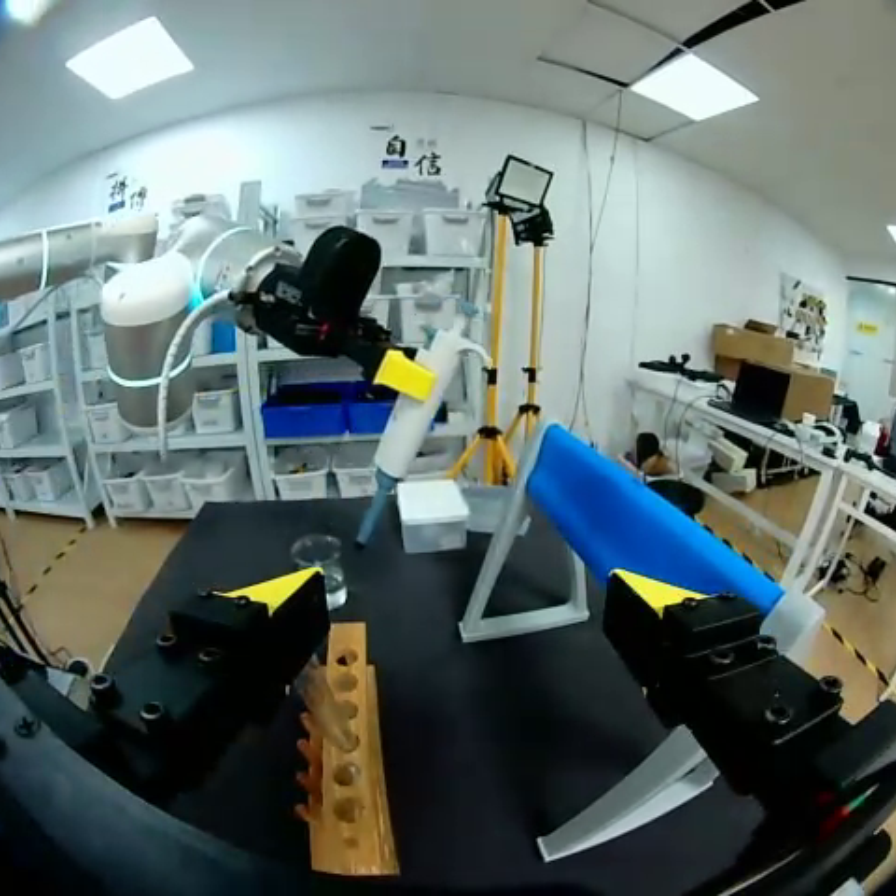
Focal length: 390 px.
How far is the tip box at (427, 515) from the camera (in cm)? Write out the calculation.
Real span ≈ 10.6 cm
Opposite edges: (399, 518), (468, 513)
Span in the image = √((468 - 399)² + (518 - 513)²) = 69 px
Distance = focal length · real span / span in the image = 390 · 10.6 / 69 = 59.9 cm
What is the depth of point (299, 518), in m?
0.682
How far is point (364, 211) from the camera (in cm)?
158.7
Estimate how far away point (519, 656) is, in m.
0.404
